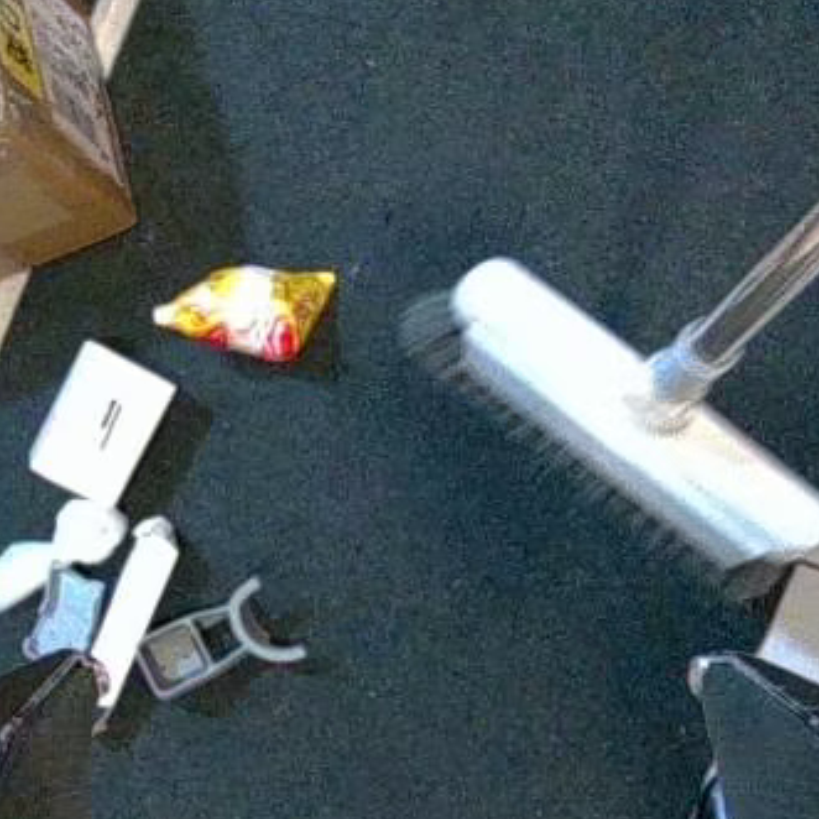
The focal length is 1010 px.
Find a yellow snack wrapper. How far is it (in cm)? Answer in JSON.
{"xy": [248, 313], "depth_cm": 71.0}
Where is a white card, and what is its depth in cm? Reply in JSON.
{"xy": [100, 419], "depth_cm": 72.0}
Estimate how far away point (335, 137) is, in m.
0.748
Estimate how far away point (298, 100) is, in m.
0.758
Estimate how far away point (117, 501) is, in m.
0.730
